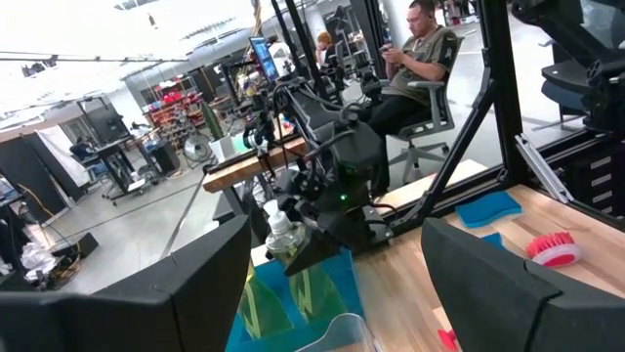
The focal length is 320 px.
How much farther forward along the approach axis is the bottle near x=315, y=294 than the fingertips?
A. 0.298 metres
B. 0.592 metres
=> A
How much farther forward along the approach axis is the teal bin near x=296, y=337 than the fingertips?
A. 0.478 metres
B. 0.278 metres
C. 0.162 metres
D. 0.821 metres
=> B
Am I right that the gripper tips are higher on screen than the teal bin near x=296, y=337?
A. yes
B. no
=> A
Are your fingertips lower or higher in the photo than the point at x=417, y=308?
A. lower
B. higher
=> B
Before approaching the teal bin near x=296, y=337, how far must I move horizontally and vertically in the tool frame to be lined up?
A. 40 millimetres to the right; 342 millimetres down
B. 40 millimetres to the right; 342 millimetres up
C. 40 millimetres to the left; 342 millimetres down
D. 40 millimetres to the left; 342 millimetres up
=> C
